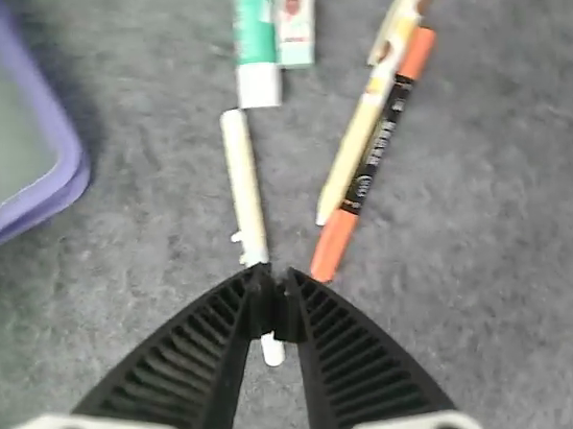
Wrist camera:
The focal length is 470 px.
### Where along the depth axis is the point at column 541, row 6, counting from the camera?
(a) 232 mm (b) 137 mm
a

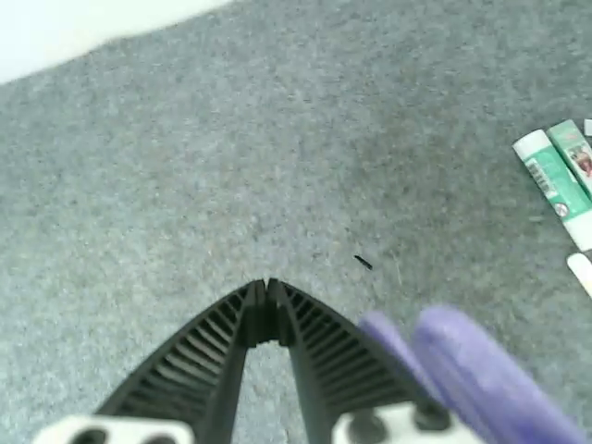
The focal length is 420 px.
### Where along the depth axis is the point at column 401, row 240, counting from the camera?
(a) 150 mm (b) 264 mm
b

